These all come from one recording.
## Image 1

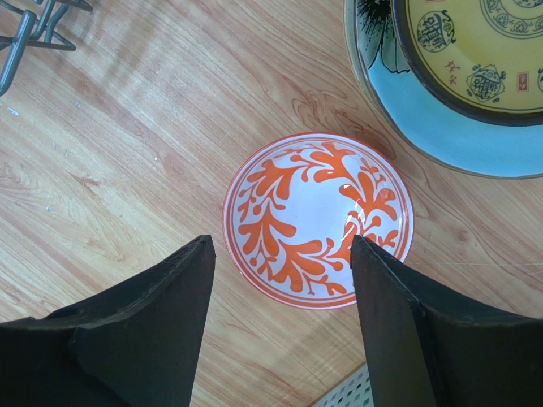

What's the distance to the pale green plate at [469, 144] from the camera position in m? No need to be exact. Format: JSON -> {"estimate_m": 0.22}
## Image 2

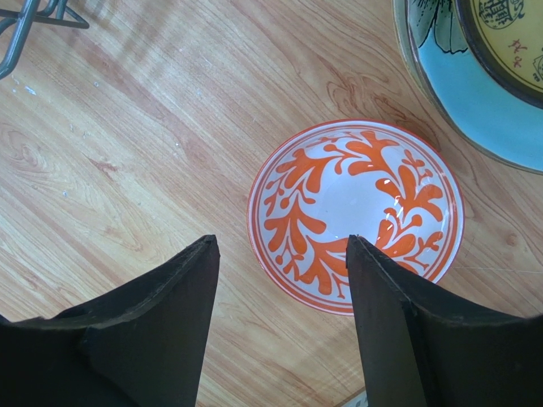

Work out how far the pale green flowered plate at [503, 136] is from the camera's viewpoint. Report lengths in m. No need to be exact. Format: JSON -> {"estimate_m": 0.19}
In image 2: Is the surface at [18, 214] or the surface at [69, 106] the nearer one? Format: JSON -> {"estimate": "surface at [69, 106]"}
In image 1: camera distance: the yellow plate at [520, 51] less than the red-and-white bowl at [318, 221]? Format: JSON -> {"estimate": true}
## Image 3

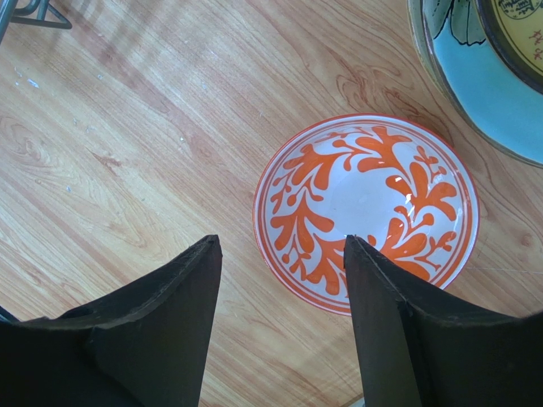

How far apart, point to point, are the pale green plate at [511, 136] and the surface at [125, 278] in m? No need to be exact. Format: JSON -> {"estimate_m": 0.29}
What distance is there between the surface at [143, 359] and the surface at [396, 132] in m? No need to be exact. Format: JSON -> {"estimate_m": 0.16}
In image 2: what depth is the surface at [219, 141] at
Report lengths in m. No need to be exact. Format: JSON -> {"estimate_m": 0.25}
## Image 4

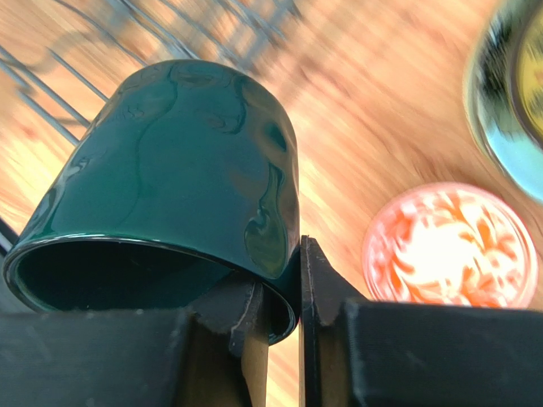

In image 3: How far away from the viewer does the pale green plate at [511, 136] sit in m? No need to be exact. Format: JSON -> {"estimate_m": 0.18}
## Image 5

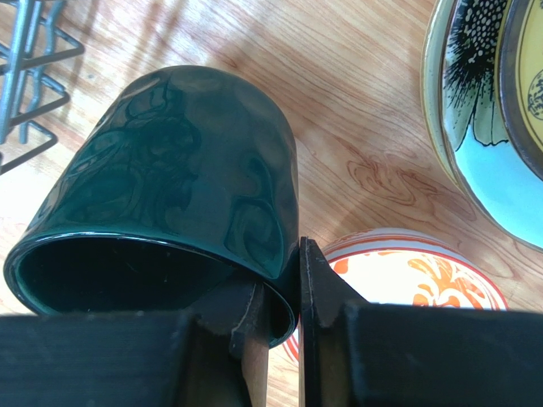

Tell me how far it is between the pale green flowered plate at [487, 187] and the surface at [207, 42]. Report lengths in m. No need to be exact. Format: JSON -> {"estimate_m": 0.15}
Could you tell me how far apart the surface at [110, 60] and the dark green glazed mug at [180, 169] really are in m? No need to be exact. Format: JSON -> {"estimate_m": 0.13}
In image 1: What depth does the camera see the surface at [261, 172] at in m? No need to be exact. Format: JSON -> {"estimate_m": 0.24}
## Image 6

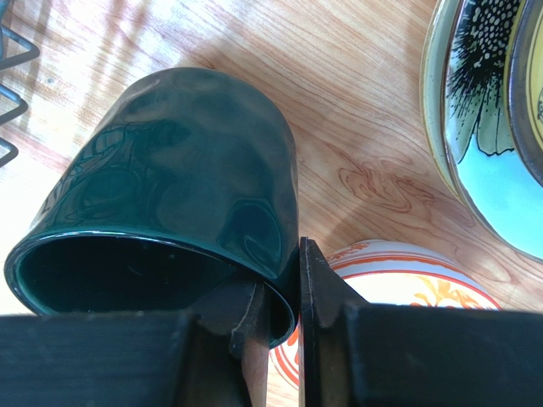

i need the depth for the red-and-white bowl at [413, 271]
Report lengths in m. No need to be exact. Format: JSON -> {"estimate_m": 0.15}
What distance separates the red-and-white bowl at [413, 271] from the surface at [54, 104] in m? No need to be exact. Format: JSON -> {"estimate_m": 0.19}
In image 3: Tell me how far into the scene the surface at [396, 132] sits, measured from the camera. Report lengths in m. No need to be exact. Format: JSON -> {"estimate_m": 0.18}
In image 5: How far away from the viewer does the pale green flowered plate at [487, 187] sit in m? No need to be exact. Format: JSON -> {"estimate_m": 0.16}
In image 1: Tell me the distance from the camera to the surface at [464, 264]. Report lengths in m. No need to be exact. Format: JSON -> {"estimate_m": 0.28}
